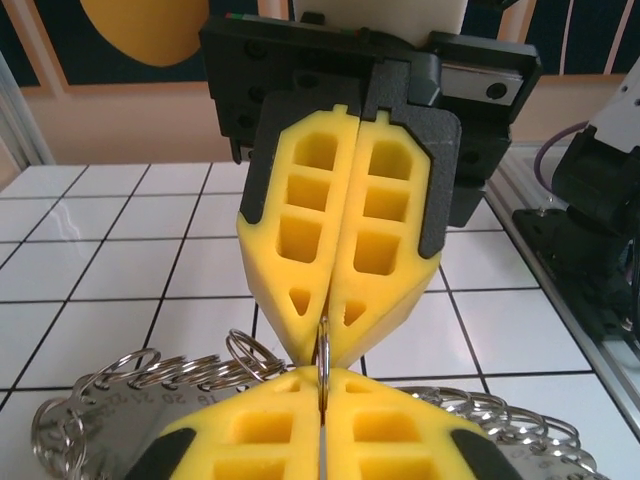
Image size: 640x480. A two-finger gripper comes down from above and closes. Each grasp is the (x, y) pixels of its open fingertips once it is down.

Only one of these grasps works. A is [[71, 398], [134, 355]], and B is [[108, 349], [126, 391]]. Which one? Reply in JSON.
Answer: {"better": "B", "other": "slips"}

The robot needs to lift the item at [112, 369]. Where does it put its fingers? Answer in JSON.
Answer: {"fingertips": [[113, 354], [122, 384]]}

